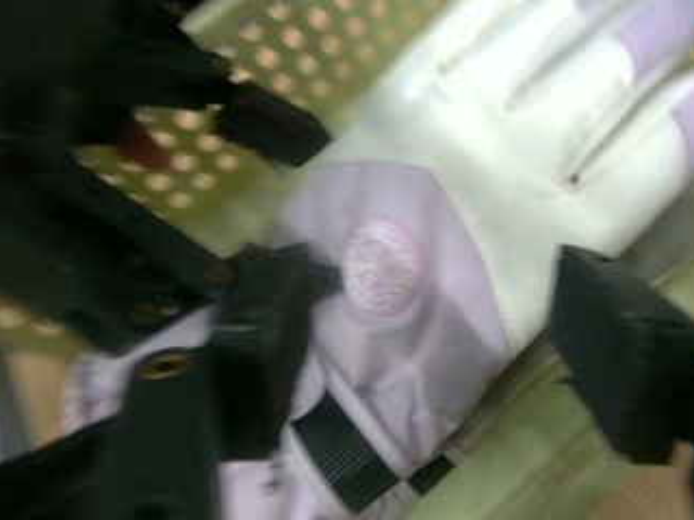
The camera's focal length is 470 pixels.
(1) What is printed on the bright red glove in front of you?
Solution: The glove isn't bright red; it's white and pale purple, with a round pale emblem on it.
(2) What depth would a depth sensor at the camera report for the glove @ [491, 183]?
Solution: About 13.1 centimeters.
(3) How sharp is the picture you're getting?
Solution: Rather blurry and soft
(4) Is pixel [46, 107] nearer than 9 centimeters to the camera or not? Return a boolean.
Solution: False
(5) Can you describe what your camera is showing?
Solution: Dark gripper parts reach over a white and pale purple glove lying in a yellowish-green container with round holes in its side.
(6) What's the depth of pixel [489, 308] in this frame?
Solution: About 12.5 centimeters.
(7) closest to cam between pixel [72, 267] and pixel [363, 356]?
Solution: Pixel [72, 267].
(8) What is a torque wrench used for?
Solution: It tightens a bolt or nut to a chosen amount of turning force.
